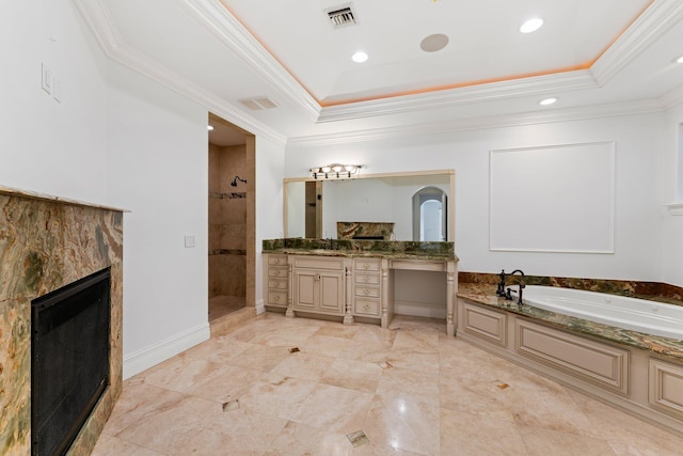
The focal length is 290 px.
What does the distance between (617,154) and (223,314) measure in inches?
196

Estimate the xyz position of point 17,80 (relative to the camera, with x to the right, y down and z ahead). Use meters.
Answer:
(-1.40, -0.64, 1.24)

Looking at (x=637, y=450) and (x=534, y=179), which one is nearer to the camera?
(x=637, y=450)

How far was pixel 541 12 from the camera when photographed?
218 cm

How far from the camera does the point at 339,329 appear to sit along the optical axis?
3.40 metres

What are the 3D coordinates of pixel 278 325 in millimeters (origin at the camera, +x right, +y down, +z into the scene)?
(-775, 1186, 3494)

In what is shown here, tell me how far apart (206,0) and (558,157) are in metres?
3.73

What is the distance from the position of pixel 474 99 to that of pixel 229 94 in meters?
2.52

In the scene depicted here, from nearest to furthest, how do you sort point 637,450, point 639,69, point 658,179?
point 637,450, point 639,69, point 658,179

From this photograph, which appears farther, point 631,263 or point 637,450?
point 631,263

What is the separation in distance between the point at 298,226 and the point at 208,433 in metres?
2.98

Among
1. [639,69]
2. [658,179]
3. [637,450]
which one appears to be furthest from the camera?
[658,179]

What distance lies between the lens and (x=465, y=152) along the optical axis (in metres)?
3.63

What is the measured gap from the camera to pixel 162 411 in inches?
73.5

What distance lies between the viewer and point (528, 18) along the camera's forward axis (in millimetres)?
2248

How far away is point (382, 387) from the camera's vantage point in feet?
7.13

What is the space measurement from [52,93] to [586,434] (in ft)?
11.6

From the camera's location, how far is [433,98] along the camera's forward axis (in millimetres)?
3068

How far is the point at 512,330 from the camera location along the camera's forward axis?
8.52 feet

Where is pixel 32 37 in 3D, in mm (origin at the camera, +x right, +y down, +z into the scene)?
(-1434, -882, 1328)

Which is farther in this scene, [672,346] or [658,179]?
[658,179]

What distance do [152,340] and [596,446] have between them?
315 cm

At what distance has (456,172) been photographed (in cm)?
368
